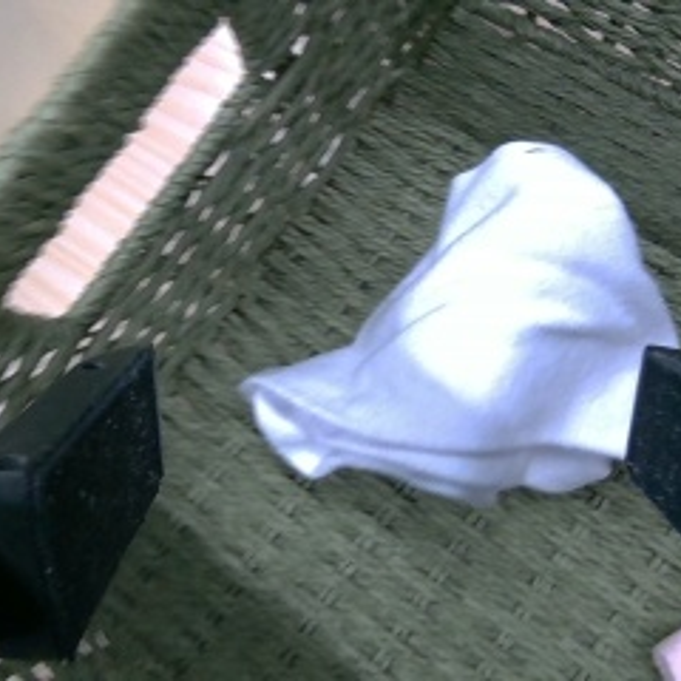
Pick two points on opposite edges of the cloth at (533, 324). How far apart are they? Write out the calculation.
Physical span ≈ 8.3 cm
Edges: (380, 471), (632, 230)
Span in the image = √((632 - 380)² + (471 - 230)²) = 349 px
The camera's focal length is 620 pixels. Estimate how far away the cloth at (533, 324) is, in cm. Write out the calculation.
Distance = focal length · physical span / span in the image = 620 · 8.3 / 349 = 14.7 cm
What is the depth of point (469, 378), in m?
0.141
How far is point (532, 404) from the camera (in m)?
0.144
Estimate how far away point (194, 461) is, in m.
0.211
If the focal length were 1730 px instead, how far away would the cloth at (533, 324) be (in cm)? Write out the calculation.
Distance = focal length · physical span / span in the image = 1730 · 8.3 / 349 = 41.1 cm
